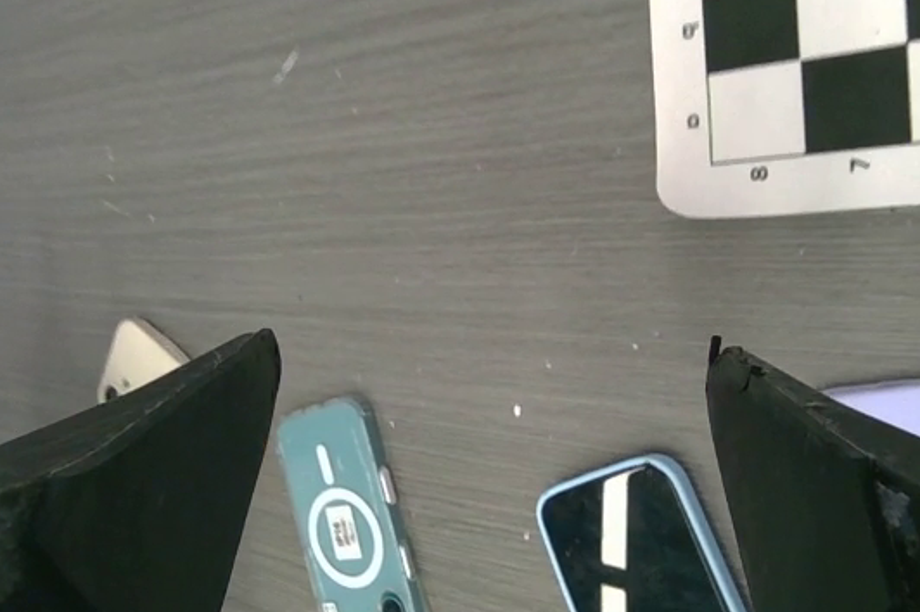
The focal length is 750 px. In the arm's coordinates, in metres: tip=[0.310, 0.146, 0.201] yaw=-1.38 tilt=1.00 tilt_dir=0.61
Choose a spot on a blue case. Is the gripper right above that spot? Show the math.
Blue case: at (663, 462)
Spot straight below the gripper: (742, 312)
Error right in the image ~ -0.031 m
Error up in the image ~ -0.064 m
Image right, in the arm's axes = (cos(yaw), sin(yaw)) = (cos(-1.38), sin(-1.38)) = (0.190, -0.982)
Image up, in the arm's axes = (-sin(yaw), cos(yaw)) = (0.982, 0.190)
Move = error right * image right + error up * image up = -0.031 * (0.190, -0.982) + (-0.064) * (0.982, 0.190) = (-0.069, 0.018) m
New position = tip + move = (0.310, 0.146) + (-0.069, 0.018) = (0.241, 0.164) m
Length of the move = sqrt((-0.069)**2 + 0.018**2) = 0.071 m
Lined up (within 0.02 m)? 0.071 >= 0.02, so no
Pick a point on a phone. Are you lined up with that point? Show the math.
Phone: at (338, 474)
Spot straight below the gripper: (742, 312)
Error right in the image ~ -0.221 m
Error up in the image ~ -0.098 m
Image right, in the arm's axes = (cos(yaw), sin(yaw)) = (cos(-1.38), sin(-1.38)) = (0.190, -0.982)
Image up, in the arm's axes = (-sin(yaw), cos(yaw)) = (0.982, 0.190)
Move = error right * image right + error up * image up = -0.221 * (0.190, -0.982) + (-0.098) * (0.982, 0.190) = (-0.138, 0.198) m
New position = tip + move = (0.310, 0.146) + (-0.138, 0.198) = (0.172, 0.344) m
Length of the move = sqrt((-0.138)**2 + 0.198**2) = 0.241 m
Lined up (within 0.02 m)? 0.241 >= 0.02, so no
